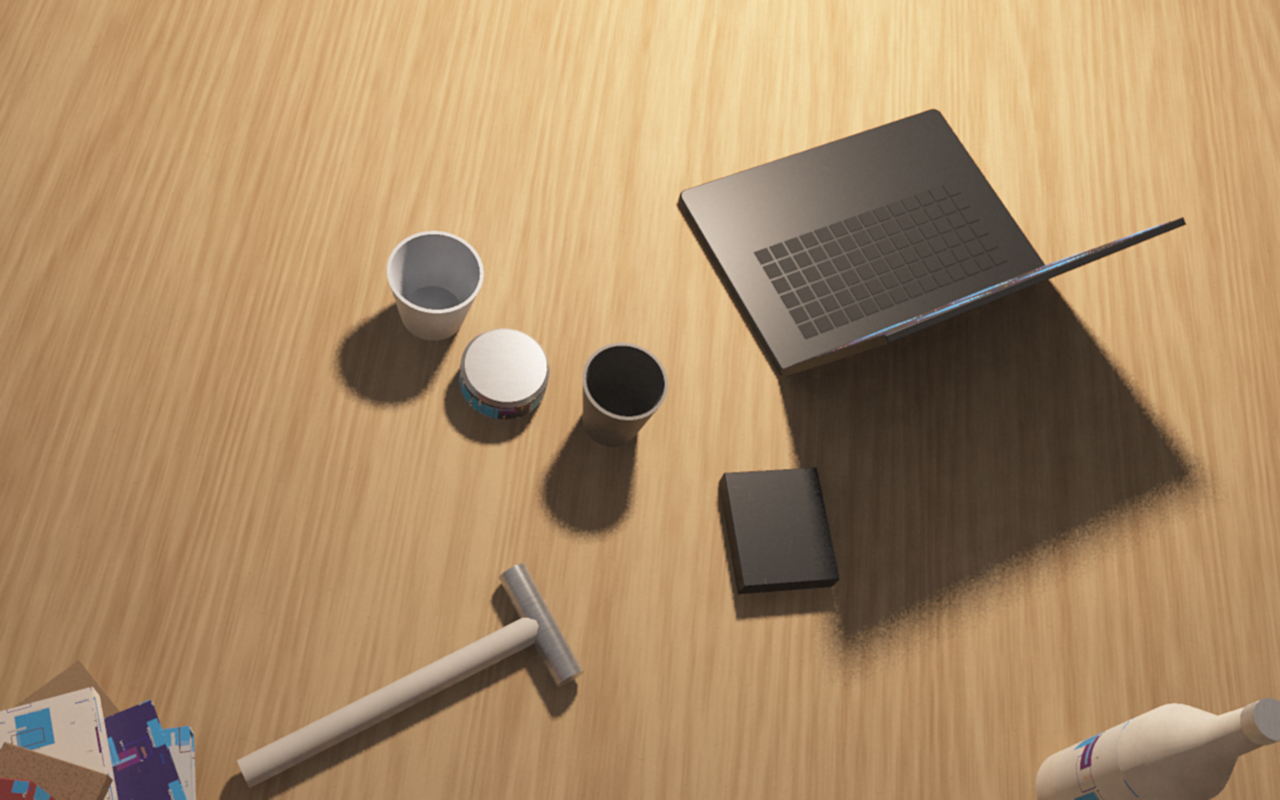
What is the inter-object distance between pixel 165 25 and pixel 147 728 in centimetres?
76.2

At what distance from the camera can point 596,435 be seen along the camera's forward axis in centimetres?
124.6

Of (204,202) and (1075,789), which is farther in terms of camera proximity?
(204,202)

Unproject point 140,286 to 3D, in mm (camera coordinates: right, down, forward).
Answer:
(-476, -108, 1252)

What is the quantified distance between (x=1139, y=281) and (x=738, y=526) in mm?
581

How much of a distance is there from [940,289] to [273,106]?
0.727 meters

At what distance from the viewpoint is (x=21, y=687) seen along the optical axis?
3.529 feet

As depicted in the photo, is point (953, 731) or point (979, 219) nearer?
point (953, 731)

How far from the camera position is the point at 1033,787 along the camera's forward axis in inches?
46.72

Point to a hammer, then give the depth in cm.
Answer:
(429, 680), 111.0 cm

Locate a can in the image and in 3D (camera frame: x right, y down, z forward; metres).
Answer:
(504, 373), at (-0.128, -0.025, 1.239)

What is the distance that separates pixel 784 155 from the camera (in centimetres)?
145.7

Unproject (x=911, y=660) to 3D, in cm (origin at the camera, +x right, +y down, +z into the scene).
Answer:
(25.2, 24.2, 122.0)

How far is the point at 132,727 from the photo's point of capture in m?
1.009

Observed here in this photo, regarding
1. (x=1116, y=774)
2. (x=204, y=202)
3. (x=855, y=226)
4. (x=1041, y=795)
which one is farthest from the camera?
(x=855, y=226)

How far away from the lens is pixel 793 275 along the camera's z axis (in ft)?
4.503

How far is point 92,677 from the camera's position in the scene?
1.062 meters

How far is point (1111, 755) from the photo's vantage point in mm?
1063

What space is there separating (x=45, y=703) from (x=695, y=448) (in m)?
0.607
